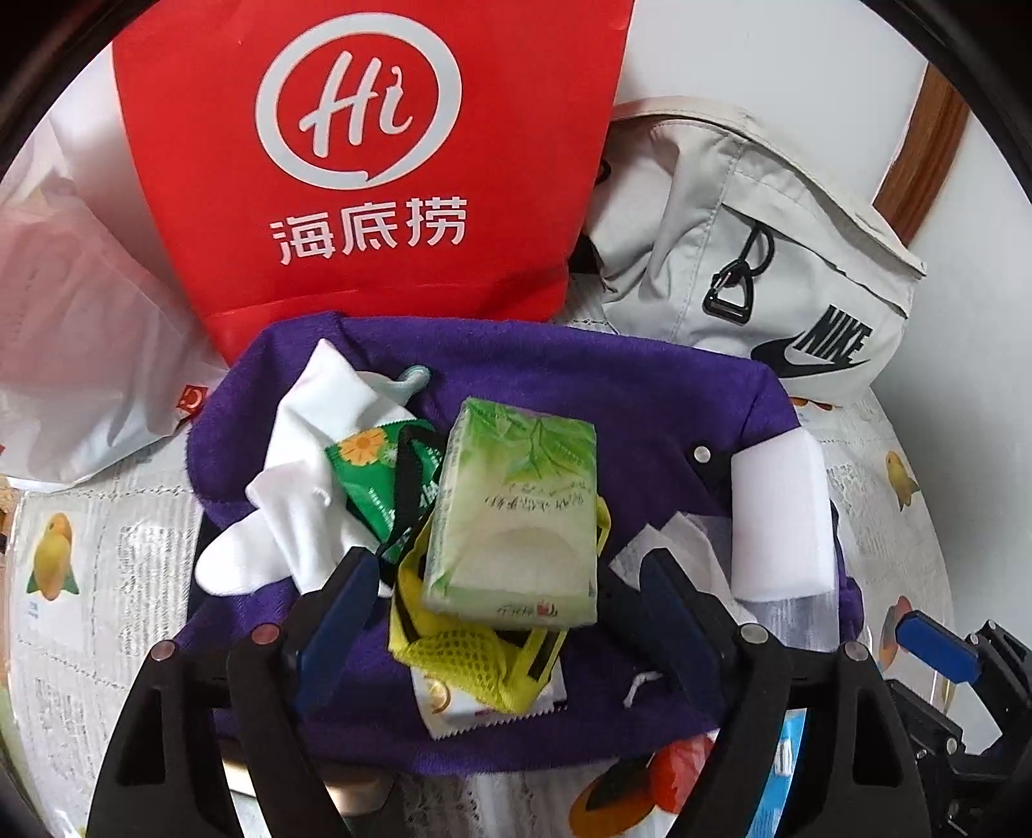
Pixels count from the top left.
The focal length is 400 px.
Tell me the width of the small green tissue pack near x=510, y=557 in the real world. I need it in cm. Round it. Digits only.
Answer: 5
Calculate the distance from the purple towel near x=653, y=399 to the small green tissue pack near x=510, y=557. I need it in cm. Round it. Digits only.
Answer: 16
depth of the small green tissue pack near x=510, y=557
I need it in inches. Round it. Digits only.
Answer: 5
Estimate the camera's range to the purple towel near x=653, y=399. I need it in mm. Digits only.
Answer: 236
